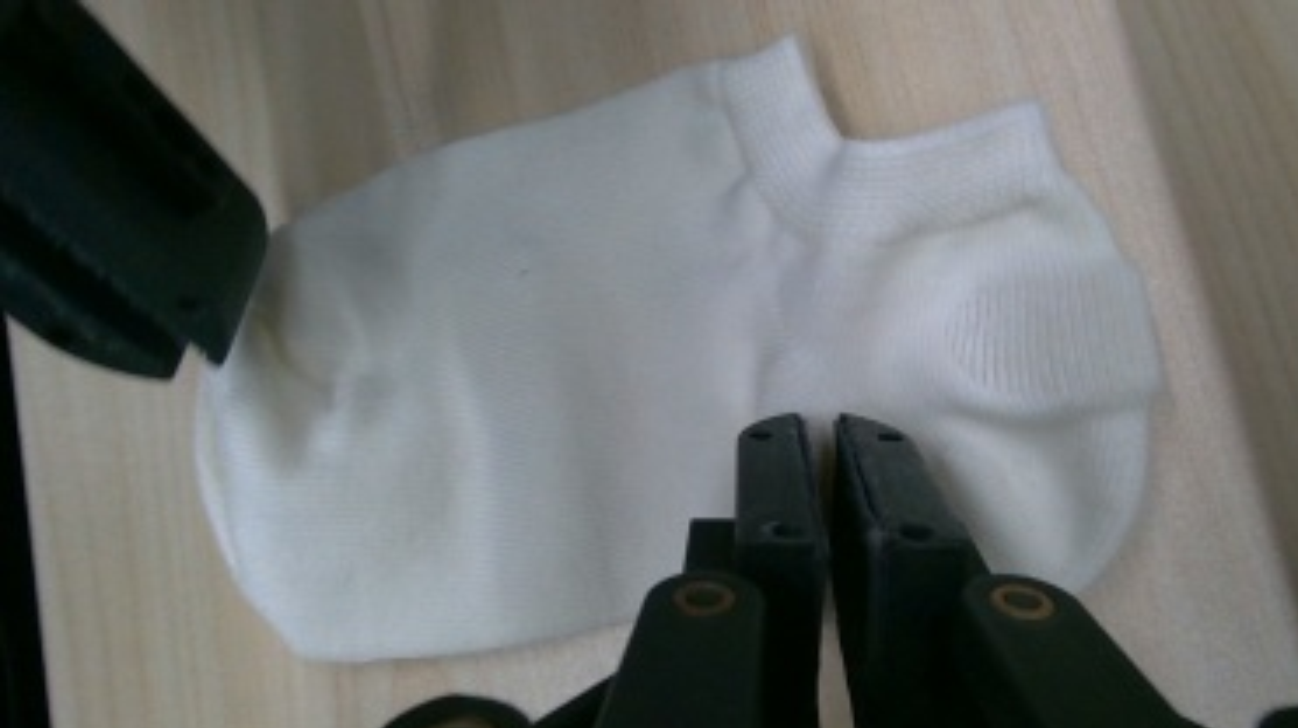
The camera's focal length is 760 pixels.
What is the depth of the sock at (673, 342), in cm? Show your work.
Physical span: about 15.9 cm
Edges: (196, 392), (1142, 293)
Span in the image = sqrt((1142 - 196)^2 + (392 - 293)^2) = 951 px
Depth = focal length * physical span / span in the image = 760 * 15.9 / 951 = 12.7 cm
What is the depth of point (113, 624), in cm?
13.4
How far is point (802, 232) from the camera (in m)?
0.122
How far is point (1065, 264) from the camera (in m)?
0.115
